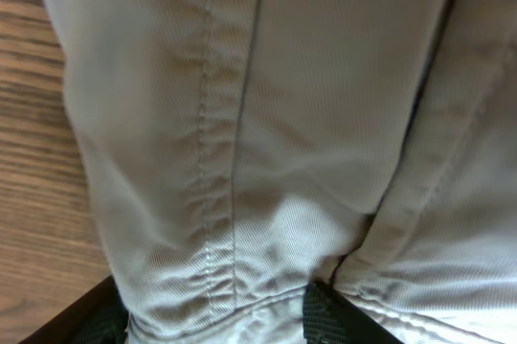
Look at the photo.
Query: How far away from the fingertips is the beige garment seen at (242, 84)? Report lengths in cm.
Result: I estimate 5.9 cm.
